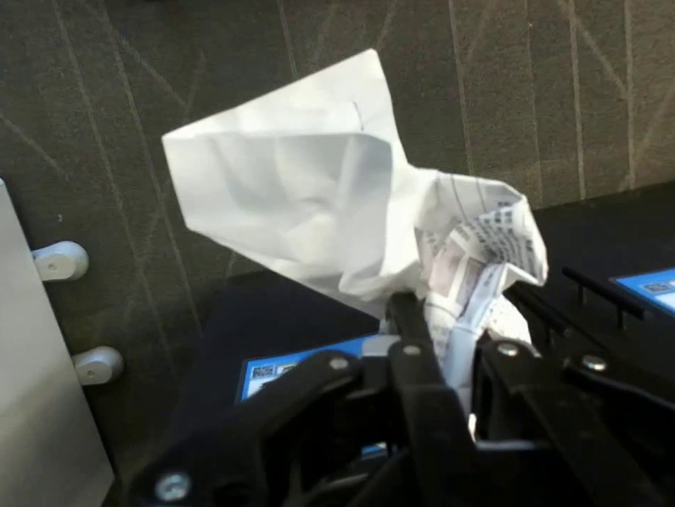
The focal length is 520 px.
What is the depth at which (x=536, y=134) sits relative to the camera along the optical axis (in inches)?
40.12

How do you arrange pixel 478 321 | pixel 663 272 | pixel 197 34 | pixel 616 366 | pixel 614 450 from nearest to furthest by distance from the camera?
pixel 614 450 < pixel 616 366 < pixel 478 321 < pixel 663 272 < pixel 197 34

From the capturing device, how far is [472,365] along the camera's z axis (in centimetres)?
14.4

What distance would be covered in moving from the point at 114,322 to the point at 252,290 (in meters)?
0.347

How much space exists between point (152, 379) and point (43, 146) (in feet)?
1.742

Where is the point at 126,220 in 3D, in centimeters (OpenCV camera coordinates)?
(-42.6, -6.8, 104.4)

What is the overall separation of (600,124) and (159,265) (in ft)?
3.052

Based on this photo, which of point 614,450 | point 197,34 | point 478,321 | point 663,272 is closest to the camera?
point 614,450

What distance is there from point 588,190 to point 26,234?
113.9cm

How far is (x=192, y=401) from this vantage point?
1.959ft

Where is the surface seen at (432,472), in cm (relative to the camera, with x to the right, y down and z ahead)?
(1.5, 3.4, 7.9)

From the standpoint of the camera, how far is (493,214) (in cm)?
15.4

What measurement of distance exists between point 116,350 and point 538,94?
1.017 m

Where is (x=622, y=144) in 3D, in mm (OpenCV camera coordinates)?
(564, -216, 1023)

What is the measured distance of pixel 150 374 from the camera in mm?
1140

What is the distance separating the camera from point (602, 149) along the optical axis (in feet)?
3.369

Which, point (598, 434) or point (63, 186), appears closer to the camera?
point (598, 434)

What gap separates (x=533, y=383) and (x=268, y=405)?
57 mm

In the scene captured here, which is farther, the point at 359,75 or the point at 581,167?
the point at 581,167

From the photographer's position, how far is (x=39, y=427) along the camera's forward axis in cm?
91.8

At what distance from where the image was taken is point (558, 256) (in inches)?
30.39

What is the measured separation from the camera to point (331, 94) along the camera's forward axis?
15.1 centimetres

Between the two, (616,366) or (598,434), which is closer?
(598,434)
